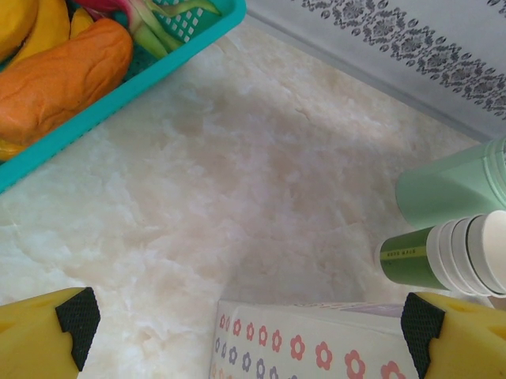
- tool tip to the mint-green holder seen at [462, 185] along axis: 30 cm
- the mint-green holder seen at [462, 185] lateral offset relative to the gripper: 28 cm right
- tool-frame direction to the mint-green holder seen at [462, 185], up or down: Down
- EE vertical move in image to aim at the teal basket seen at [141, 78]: Up
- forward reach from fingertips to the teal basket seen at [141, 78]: 21 cm
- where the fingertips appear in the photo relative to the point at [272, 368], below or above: Above
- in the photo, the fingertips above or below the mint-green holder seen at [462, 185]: Below
